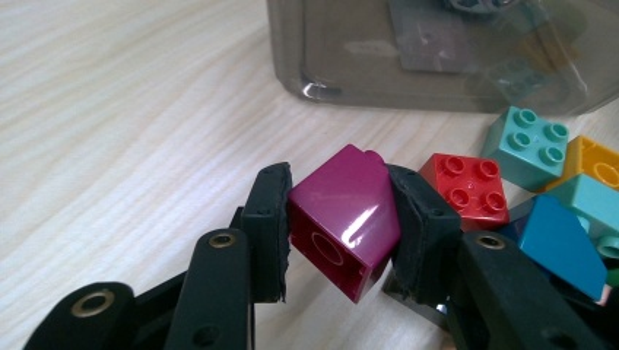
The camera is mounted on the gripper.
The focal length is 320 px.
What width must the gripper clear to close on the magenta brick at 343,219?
approximately 0.033 meters

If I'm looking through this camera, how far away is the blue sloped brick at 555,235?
approximately 0.123 meters

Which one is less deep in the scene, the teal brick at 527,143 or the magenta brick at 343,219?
the magenta brick

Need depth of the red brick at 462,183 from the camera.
approximately 0.144 meters

